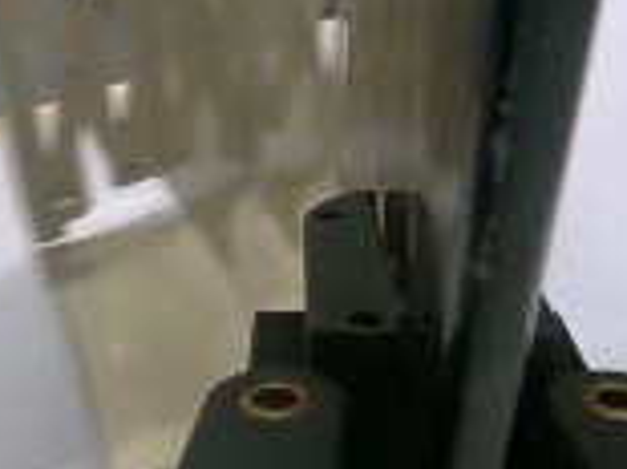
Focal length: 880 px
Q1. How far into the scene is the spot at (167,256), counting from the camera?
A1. 43 cm or so.

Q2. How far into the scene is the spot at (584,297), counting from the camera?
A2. 42 cm or so.

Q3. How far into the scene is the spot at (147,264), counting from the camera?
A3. 43 cm or so.

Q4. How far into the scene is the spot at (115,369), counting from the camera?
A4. 38 cm or so.

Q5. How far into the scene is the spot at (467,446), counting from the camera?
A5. 7 cm or so.

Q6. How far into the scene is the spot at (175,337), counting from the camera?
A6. 40 cm or so.

